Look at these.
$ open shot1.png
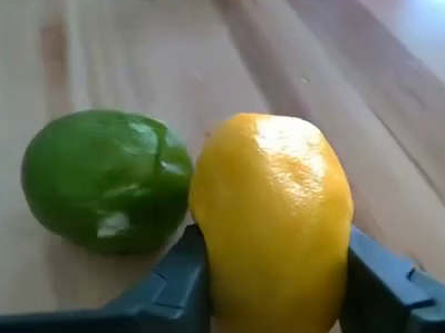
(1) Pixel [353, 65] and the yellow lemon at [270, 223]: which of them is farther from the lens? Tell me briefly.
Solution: Pixel [353, 65] is the farther one.
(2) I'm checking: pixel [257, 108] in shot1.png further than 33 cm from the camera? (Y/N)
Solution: N
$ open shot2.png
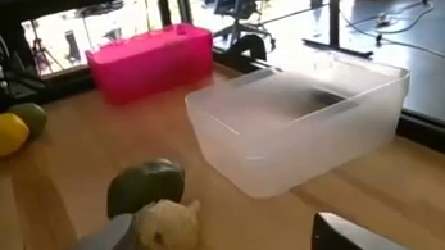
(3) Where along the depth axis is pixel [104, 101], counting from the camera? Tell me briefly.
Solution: Roughly 63.6 cm from the viewpoint.
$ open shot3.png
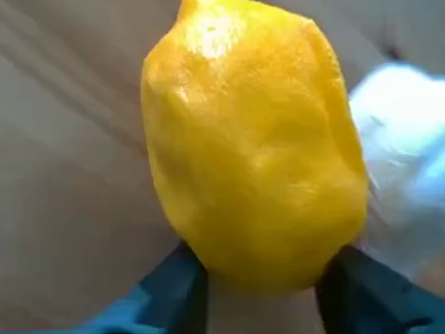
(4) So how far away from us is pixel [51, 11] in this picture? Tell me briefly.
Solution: Estimated at 11.2 cm.
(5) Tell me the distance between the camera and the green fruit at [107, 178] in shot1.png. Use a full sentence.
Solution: The camera is 10.9 cm from the green fruit at [107, 178] in shot1.png.
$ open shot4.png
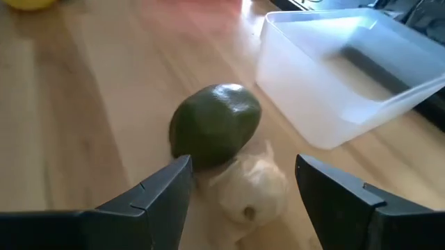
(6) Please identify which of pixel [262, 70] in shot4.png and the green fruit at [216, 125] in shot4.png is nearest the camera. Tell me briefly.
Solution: the green fruit at [216, 125] in shot4.png
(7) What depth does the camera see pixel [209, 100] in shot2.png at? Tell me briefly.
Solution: About 42.5 cm from the camera.
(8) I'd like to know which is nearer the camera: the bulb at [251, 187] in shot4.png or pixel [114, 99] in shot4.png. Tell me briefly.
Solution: The bulb at [251, 187] in shot4.png is in front.
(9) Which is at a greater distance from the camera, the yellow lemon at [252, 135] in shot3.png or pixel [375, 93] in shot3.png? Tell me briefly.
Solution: It's pixel [375, 93] in shot3.png.
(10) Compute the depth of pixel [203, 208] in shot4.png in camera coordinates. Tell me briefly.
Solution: Maybe 14.7 cm.
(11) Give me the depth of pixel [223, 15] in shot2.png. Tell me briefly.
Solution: 375.0 cm or so.
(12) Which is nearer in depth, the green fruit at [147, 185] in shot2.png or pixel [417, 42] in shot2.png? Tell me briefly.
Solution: Going with the green fruit at [147, 185] in shot2.png.
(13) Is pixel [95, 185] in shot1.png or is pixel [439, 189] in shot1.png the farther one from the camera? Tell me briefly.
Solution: Pixel [439, 189] in shot1.png sits farther back.
